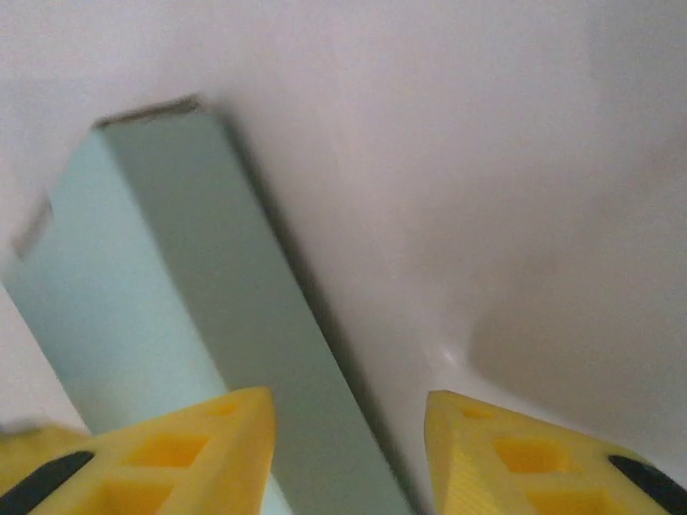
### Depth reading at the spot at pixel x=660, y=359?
roughly 8 centimetres

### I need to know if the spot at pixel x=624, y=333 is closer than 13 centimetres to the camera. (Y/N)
Y

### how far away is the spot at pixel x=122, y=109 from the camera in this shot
roughly 14 centimetres

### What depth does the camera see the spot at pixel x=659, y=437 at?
roughly 8 centimetres

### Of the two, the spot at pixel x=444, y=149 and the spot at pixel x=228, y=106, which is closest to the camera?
the spot at pixel x=444, y=149

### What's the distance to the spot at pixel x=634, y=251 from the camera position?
roughly 7 centimetres

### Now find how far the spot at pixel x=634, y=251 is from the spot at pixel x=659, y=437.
roughly 4 centimetres

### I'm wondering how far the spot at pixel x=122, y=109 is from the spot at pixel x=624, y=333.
roughly 15 centimetres

